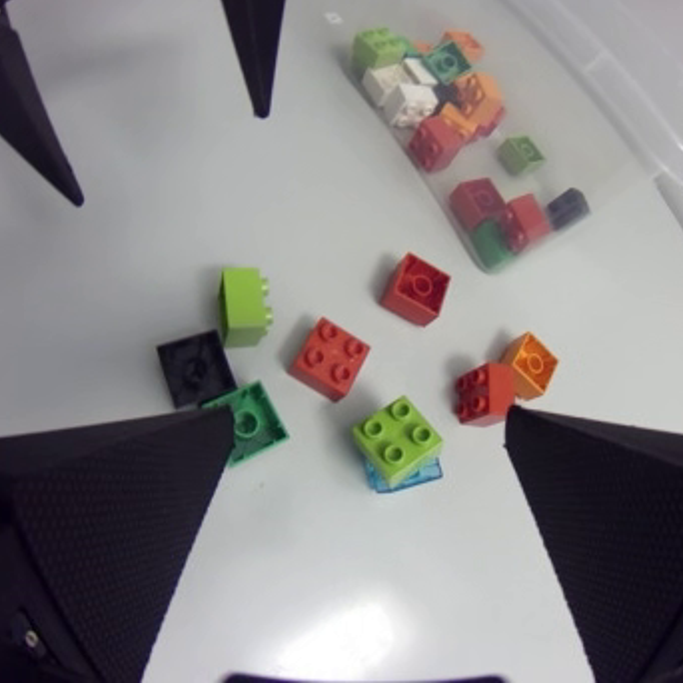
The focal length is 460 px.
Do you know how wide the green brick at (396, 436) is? 32 mm
